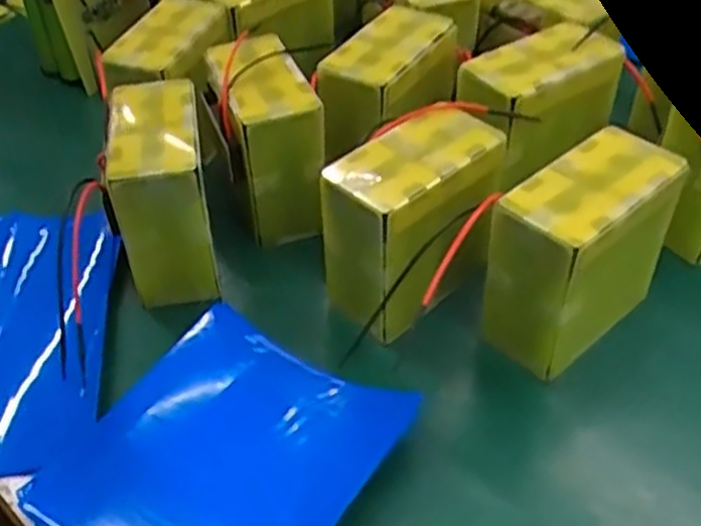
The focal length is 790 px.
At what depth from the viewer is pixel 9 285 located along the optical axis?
0.73m

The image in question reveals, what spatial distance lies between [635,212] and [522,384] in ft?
0.52

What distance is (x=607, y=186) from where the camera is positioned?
588 millimetres

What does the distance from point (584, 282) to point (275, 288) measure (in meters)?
0.30

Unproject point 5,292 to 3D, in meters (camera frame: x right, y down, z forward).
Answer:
(-0.321, 0.028, 0.721)

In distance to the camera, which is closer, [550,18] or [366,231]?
[366,231]

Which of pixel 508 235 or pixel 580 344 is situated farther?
pixel 580 344

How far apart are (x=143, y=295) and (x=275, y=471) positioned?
0.717 ft

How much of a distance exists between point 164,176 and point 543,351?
0.32 meters

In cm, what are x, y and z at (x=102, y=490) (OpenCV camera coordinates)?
(-17.3, 15.8, 54.4)

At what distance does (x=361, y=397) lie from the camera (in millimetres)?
597

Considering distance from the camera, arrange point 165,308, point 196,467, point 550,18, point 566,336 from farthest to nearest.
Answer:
point 550,18, point 165,308, point 566,336, point 196,467

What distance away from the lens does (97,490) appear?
0.54 meters

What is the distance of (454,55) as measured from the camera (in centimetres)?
78.5

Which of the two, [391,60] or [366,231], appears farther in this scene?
[391,60]

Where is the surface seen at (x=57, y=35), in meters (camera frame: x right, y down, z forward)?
(-0.385, -0.299, 1.024)

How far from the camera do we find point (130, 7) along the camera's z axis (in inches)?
38.59

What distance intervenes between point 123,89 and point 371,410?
35.1 cm

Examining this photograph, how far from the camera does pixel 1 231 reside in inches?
29.16

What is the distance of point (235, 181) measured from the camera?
729 mm

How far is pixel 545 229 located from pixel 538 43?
25.7cm

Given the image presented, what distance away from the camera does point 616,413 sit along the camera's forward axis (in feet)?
2.08

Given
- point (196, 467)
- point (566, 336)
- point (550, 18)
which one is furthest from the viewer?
point (550, 18)
